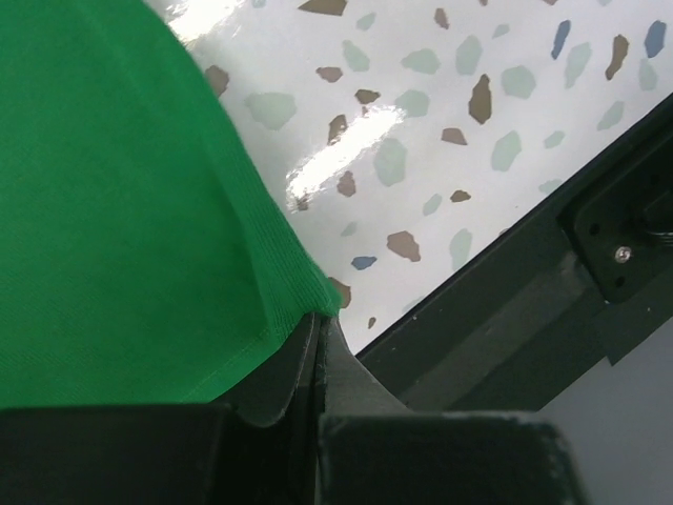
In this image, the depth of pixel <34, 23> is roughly 13.5 centimeters.
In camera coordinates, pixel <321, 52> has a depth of 16.2 centimeters.
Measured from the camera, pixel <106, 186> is 15.4 centimeters away.
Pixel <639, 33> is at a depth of 19.3 centimeters.
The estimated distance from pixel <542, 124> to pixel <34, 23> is 20.8 centimeters.
